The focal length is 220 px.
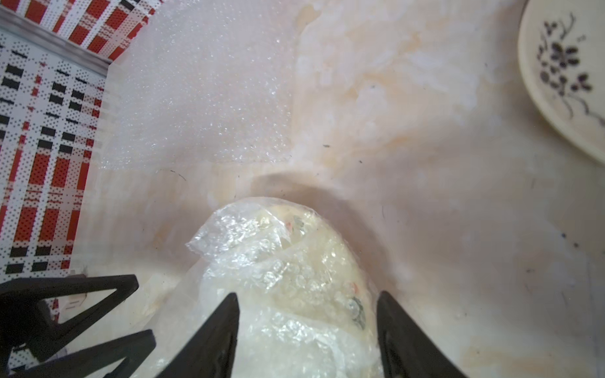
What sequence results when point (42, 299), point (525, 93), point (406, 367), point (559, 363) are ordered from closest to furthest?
point (406, 367), point (559, 363), point (525, 93), point (42, 299)

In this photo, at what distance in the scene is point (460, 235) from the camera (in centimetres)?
13.6

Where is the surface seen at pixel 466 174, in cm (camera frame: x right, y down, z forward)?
(10.4, -0.9, 13.9)

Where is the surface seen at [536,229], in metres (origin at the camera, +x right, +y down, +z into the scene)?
(0.127, 0.020, 0.119)

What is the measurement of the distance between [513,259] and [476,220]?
0.03m

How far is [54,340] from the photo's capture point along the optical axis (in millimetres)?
187

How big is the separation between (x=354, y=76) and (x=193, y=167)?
0.731 ft

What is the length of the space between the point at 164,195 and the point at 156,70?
0.25 meters

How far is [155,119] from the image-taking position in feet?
1.21

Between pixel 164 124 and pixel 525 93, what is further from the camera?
pixel 164 124

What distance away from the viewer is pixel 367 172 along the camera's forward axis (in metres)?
0.17

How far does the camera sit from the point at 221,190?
0.25m

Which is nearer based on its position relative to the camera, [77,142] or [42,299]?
[42,299]

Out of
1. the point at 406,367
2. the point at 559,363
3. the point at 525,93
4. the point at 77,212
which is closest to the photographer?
the point at 406,367

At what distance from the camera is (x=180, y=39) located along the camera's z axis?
380 millimetres

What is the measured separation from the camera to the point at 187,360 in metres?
0.06

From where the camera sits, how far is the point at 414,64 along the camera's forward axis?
0.549ft

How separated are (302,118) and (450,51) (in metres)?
0.12

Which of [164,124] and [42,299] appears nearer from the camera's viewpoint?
[42,299]

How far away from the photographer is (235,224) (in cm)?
18.2

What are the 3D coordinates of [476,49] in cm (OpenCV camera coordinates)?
(11.9, -8.9, 14.8)

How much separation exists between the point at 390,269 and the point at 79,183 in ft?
2.46

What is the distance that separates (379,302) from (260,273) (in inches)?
4.12
